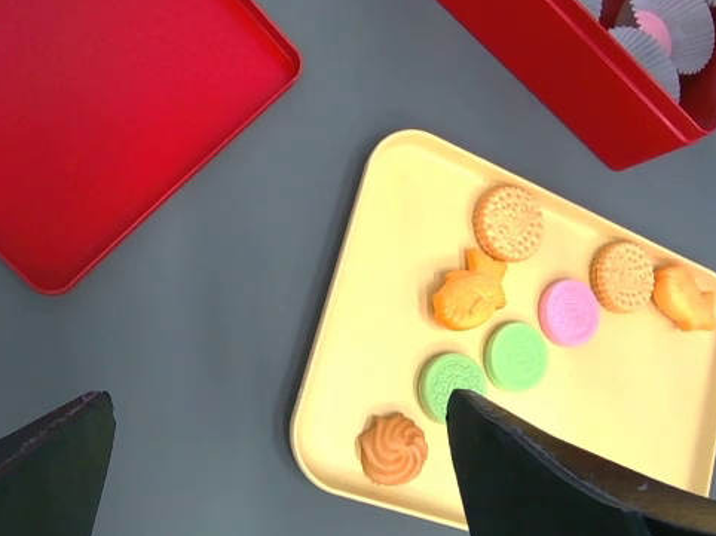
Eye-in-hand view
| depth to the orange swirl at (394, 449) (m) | 0.331 |
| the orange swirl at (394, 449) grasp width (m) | 0.038 |
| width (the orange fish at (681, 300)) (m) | 0.030 |
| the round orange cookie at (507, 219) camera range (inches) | 14.3 |
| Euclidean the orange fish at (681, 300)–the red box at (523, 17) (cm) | 21.7 |
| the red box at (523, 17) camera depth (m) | 0.345 |
